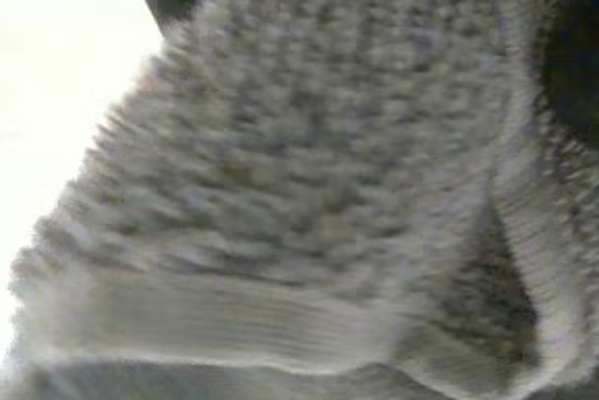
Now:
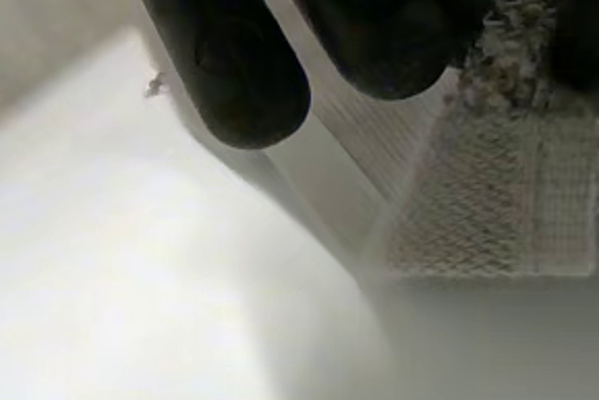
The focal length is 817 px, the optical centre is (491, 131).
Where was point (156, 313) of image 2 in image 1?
out of view
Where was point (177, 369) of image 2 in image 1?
out of view
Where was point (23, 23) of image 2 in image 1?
out of view
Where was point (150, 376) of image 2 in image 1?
out of view
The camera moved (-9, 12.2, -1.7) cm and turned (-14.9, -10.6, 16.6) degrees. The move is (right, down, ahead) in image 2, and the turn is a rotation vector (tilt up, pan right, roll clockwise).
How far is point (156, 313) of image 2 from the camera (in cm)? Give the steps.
In image 1: out of view, so can't triangulate
Estimated depth: about 26.1 cm
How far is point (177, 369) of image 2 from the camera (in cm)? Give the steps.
In image 1: out of view, so can't triangulate
Estimated depth: about 23.8 cm
